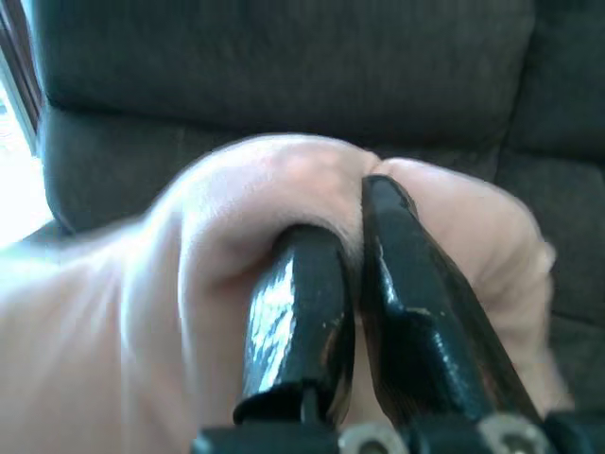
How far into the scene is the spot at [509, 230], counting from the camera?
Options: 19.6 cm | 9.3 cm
9.3 cm
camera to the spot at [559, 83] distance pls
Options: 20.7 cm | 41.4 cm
41.4 cm
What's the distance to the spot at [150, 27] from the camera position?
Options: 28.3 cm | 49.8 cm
49.8 cm
